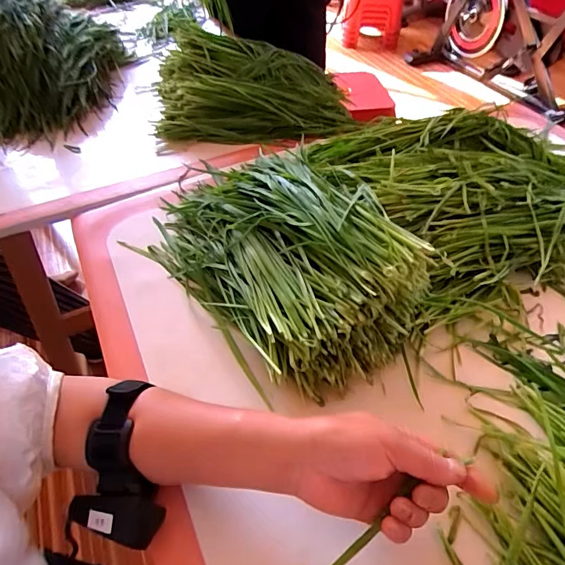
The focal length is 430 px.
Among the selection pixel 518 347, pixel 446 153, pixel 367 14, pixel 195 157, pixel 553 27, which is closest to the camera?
pixel 518 347

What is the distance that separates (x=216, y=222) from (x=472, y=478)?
1.144ft

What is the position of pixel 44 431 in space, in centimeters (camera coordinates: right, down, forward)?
(-17.9, 11.2, 32.2)

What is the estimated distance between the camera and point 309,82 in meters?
0.751

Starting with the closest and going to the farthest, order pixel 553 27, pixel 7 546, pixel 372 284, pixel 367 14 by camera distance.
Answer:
pixel 7 546
pixel 372 284
pixel 553 27
pixel 367 14

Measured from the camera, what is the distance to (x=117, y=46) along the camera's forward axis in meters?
0.838

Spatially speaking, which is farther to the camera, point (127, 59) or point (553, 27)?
point (553, 27)

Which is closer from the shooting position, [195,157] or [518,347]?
[518,347]

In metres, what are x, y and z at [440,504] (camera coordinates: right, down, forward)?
(0.106, 0.148, 0.287)

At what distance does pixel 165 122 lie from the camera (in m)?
0.669

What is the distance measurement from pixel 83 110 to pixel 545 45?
89.92 inches

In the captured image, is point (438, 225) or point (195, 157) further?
point (195, 157)

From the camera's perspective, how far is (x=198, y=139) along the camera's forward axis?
0.677 m

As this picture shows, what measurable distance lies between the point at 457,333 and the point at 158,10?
1065 millimetres

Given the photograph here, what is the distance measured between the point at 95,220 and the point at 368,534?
475 millimetres

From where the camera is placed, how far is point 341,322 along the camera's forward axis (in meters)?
0.367

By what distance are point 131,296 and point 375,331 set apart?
26.4 cm

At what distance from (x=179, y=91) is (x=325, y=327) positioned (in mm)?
504

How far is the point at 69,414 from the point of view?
32.8 centimetres

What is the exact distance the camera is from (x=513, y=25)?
2.156 metres

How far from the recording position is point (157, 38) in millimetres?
956

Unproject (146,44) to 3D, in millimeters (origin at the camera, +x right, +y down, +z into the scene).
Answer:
(-293, -513, 924)

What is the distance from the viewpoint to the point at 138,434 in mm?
316
